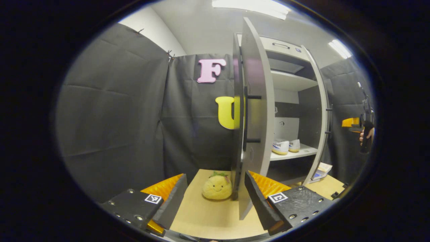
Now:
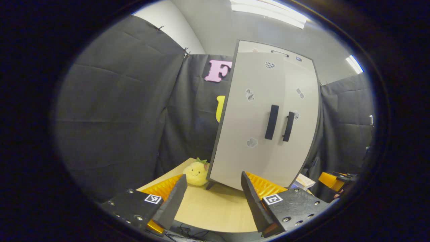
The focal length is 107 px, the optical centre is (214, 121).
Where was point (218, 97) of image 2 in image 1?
[217, 99]
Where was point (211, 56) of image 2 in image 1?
[199, 56]
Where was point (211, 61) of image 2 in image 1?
[200, 61]
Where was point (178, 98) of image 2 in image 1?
[172, 108]
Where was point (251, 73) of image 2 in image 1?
hidden
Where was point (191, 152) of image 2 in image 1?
[200, 164]
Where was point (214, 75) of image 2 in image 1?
[207, 75]
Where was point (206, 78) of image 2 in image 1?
[199, 80]
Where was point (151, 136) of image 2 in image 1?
[152, 155]
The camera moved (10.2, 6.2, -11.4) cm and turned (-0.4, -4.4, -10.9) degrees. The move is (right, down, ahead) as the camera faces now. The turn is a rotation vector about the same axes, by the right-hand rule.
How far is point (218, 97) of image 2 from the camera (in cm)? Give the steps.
In image 1: (217, 99)
Lens distortion: too large to triangulate
Estimated depth: about 104.5 cm
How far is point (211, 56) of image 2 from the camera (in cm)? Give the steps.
In image 1: (199, 56)
Lens distortion: too large to triangulate
Estimated depth: about 109.6 cm
